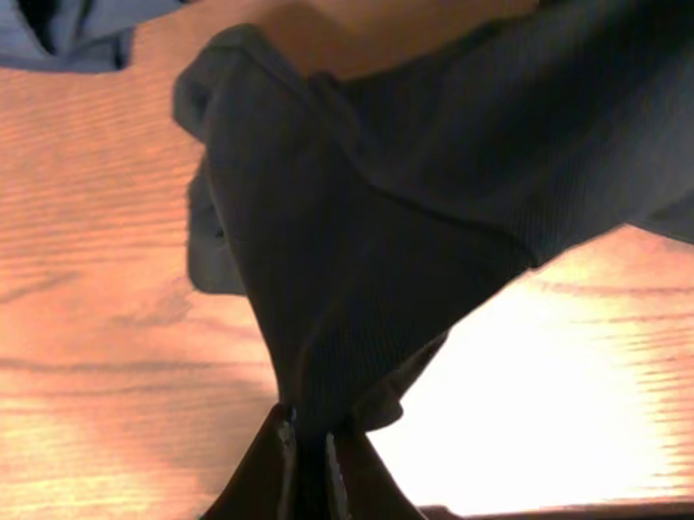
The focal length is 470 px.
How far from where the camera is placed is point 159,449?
1.046 feet

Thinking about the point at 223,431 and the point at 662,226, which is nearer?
the point at 662,226

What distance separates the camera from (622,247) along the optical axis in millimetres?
270

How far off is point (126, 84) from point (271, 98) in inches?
4.17

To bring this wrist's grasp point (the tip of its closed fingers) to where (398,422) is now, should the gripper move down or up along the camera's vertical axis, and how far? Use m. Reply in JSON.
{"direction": "down", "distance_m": 0.068}

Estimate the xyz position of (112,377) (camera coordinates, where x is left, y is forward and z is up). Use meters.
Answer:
(0.164, 0.315, -0.083)

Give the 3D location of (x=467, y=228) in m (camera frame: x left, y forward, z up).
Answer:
(-0.057, 0.228, 0.015)

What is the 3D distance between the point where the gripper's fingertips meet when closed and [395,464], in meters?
0.232

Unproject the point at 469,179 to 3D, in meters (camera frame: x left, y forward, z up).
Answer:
(-0.057, 0.225, 0.038)

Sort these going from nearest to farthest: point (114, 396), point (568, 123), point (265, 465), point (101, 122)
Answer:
1. point (265, 465)
2. point (568, 123)
3. point (101, 122)
4. point (114, 396)

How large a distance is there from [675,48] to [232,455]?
1.057 feet

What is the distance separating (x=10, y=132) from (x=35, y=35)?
107 mm

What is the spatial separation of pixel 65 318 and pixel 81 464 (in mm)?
110

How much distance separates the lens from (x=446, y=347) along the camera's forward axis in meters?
0.288

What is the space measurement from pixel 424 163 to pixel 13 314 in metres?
0.302

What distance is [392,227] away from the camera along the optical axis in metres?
0.230

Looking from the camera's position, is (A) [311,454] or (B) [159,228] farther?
(B) [159,228]

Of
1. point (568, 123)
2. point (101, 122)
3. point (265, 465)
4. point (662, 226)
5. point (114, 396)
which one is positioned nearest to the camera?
point (265, 465)

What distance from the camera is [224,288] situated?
297 millimetres

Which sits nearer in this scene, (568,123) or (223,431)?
(568,123)

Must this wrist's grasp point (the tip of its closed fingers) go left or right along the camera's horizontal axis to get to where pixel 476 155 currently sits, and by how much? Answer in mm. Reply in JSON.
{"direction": "right", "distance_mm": 68}

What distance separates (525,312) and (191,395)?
21.9cm

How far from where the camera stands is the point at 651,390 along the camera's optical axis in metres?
0.279

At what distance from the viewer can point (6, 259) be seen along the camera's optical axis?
0.312 m

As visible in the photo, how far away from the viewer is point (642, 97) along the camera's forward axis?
19.2cm

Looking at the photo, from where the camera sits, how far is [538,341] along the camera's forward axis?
282 millimetres

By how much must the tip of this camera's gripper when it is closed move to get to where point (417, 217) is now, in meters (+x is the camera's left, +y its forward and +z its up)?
(-0.042, 0.139, 0.055)
